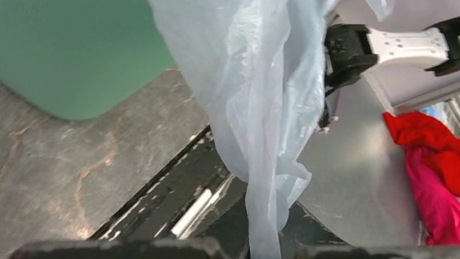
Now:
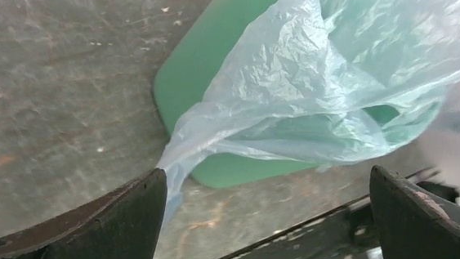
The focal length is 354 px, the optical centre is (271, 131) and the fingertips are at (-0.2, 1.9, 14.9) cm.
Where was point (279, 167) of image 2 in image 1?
[163, 60]
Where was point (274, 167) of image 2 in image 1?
[157, 63]
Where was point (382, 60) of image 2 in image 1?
out of view
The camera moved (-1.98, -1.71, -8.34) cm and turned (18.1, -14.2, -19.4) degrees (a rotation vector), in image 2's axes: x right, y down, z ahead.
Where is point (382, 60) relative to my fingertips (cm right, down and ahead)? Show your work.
In image 1: out of view, so can't triangulate
Depth by eye ≈ 28.3 cm
Right of the camera = (x - centre x) * depth / focal length = (382 - 271) * 28.3 / 354 = 8.9 cm
Down from the camera = (y - centre y) * depth / focal length = (60 - 131) * 28.3 / 354 = -5.7 cm
From the fingertips = (right, down, depth) - fingertips = (8.9, -5.7, 28.3) - (-0.2, 1.9, 14.9) = (9.1, -7.6, 13.4) cm
Between the fingers? no
